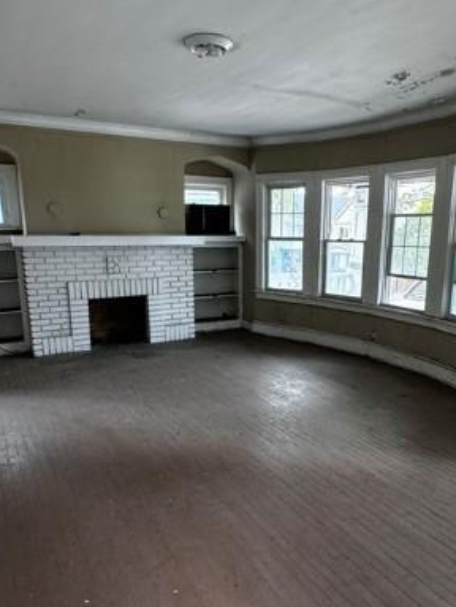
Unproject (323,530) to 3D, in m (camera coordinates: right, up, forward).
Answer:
(0.52, -1.22, 2.53)

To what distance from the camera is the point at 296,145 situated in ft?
22.3

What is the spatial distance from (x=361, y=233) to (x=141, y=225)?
9.56ft

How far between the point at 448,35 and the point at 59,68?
9.71 ft

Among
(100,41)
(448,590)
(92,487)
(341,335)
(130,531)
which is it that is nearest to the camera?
(448,590)

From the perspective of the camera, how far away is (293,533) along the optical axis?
251cm

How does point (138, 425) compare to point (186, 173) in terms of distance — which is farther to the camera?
point (186, 173)

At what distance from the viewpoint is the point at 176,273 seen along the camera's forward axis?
7036 mm

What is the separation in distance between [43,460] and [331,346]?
413 centimetres

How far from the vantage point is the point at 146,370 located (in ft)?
18.5

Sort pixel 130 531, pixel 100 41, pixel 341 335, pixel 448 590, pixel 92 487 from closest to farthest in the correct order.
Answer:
pixel 448 590 → pixel 130 531 → pixel 92 487 → pixel 100 41 → pixel 341 335

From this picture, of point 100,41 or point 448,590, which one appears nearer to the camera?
point 448,590

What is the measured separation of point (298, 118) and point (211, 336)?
318 cm

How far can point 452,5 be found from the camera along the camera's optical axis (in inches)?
114

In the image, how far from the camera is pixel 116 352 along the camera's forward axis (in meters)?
6.41

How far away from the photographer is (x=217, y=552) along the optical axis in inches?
93.7

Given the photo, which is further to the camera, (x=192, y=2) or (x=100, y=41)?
(x=100, y=41)

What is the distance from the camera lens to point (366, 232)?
19.6ft

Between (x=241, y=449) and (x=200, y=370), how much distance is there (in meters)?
2.13

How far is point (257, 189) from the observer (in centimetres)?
729

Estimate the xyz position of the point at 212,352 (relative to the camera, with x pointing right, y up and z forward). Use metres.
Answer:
(-0.18, -0.67, 6.38)

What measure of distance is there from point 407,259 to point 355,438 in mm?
2679

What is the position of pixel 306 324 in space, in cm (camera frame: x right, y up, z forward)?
(112, -33, 691)
